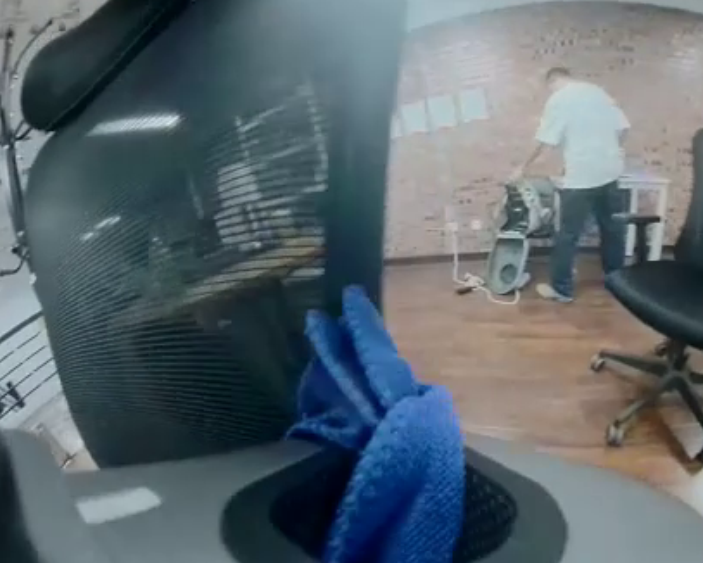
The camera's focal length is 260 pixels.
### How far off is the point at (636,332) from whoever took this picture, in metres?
0.81 meters

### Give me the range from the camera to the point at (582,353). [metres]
0.88 meters

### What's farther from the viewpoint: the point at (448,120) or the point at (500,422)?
the point at (448,120)

